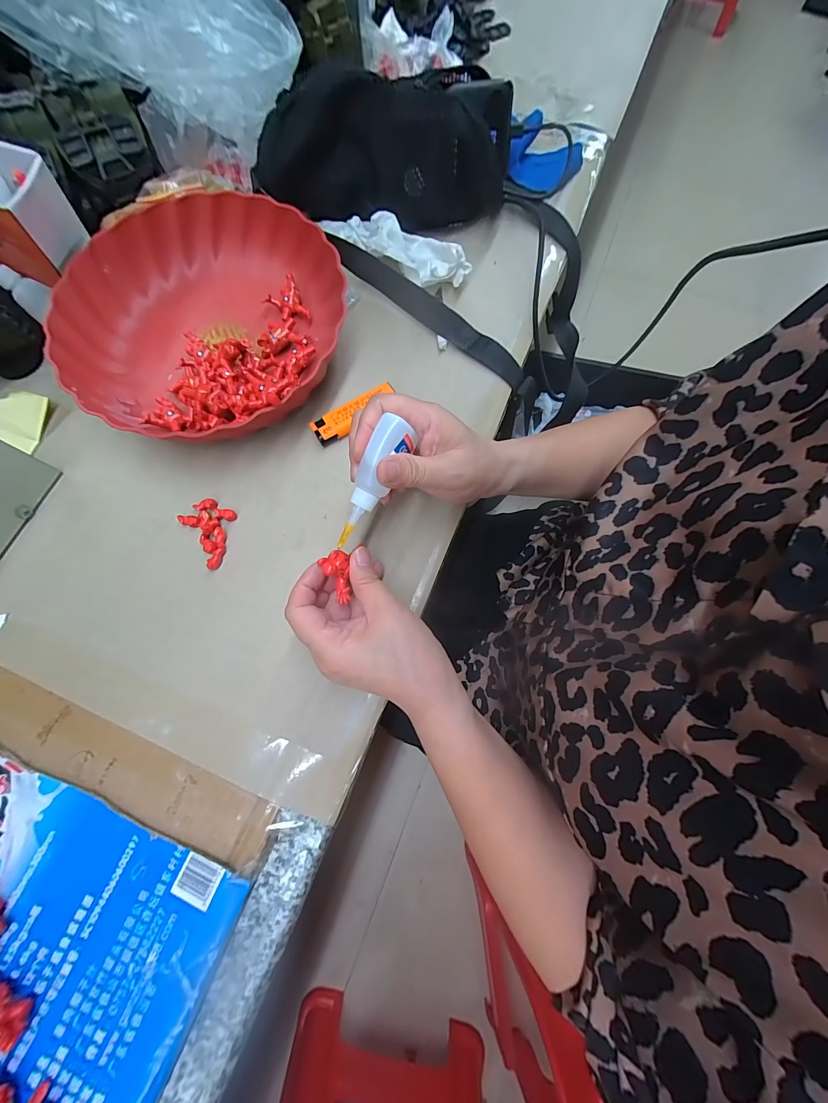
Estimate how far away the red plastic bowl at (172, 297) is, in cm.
31.7
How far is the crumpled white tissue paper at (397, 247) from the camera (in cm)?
35.5
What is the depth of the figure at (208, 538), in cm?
29.0
